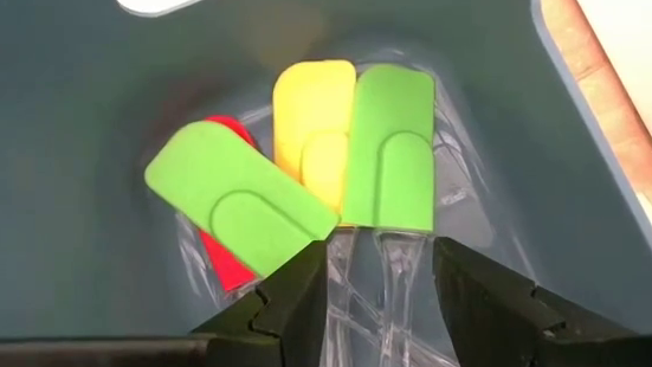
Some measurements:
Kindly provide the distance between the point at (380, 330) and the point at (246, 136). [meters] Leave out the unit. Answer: 0.083
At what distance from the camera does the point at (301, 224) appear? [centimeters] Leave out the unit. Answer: 11.8
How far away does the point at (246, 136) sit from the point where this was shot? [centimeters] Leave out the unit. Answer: 13.9
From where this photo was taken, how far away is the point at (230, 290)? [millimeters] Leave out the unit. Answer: 134
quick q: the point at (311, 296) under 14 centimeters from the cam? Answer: Yep.
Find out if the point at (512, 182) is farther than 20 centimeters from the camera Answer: Nope.
